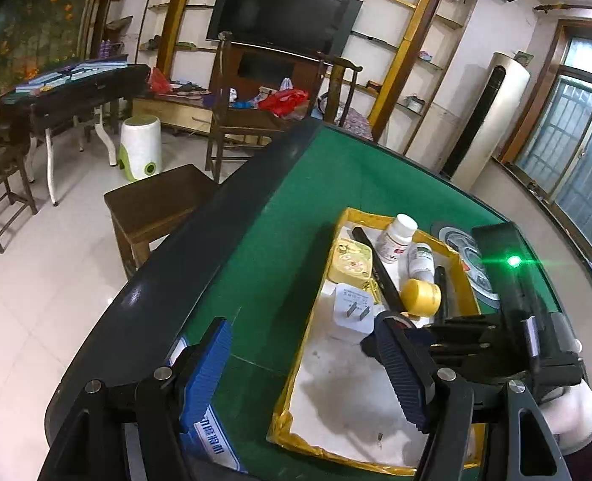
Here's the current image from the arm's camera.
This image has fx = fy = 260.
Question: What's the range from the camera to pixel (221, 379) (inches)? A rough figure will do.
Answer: 7 in

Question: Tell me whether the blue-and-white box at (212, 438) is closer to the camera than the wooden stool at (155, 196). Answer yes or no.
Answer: Yes

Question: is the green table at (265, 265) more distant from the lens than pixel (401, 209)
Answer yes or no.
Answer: No

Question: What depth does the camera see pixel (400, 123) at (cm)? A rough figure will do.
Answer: 205 cm

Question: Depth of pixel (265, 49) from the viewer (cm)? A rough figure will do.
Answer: 185 cm

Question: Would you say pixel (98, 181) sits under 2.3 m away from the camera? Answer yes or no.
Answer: Yes

